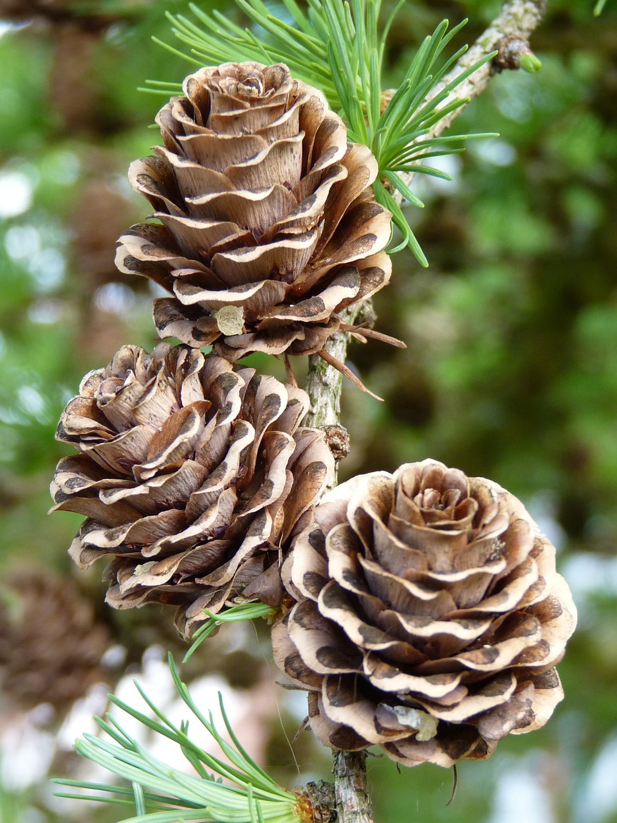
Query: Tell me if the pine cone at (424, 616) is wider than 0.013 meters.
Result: Yes.
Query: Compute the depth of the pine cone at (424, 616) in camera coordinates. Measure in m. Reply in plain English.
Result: It's about 0.098 meters away.
